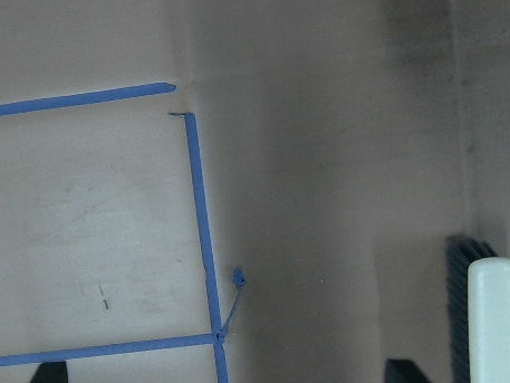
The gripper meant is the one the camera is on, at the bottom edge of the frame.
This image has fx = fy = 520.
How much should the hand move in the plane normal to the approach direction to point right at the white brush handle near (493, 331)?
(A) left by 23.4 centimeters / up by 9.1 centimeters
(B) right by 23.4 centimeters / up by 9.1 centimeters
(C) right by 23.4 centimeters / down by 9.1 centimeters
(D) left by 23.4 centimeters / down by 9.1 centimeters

C

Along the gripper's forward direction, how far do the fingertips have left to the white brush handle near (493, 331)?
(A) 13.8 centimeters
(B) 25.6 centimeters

B

